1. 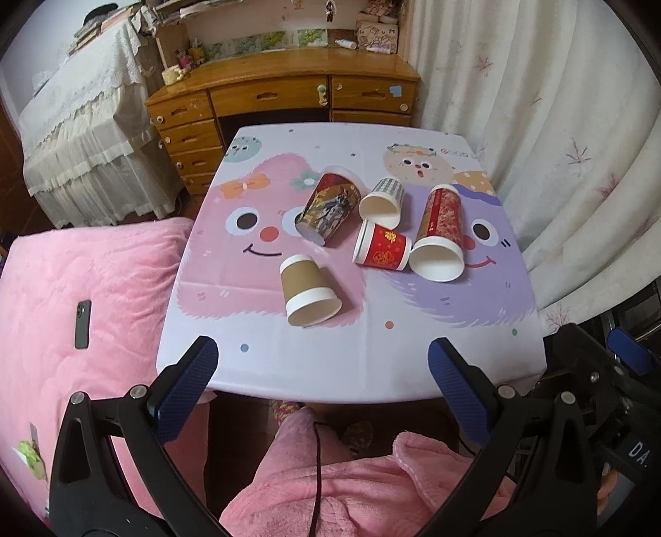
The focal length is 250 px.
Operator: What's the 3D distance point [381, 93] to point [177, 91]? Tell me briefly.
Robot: approx 108.0 cm
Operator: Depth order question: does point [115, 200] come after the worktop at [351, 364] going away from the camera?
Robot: Yes
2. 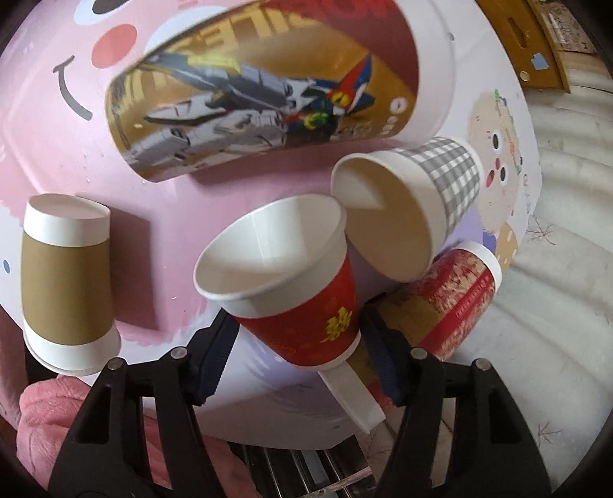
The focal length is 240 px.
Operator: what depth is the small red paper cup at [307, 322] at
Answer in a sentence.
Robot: That's 9.5 cm.
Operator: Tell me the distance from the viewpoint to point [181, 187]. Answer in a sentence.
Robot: It's about 12.6 cm away.
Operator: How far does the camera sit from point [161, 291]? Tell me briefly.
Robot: Roughly 14.1 cm from the viewpoint.
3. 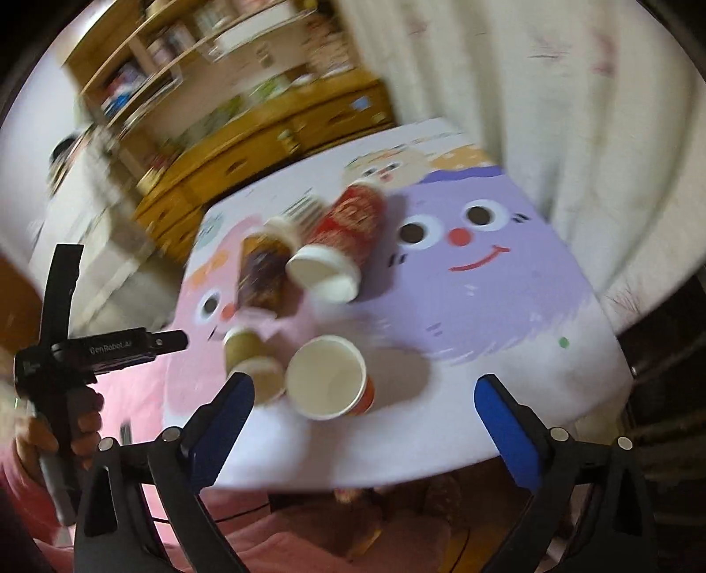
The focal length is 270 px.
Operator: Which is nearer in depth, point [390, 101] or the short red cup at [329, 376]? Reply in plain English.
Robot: The short red cup at [329, 376], by the look of it.
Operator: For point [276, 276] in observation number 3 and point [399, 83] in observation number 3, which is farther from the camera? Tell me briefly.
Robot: Point [399, 83] in observation number 3, I'd say.
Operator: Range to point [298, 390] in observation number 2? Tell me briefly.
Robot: 21.8 cm from the camera.
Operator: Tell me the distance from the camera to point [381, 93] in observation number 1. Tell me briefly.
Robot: Roughly 104.1 cm.
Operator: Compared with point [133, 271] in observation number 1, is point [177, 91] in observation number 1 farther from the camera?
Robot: Yes
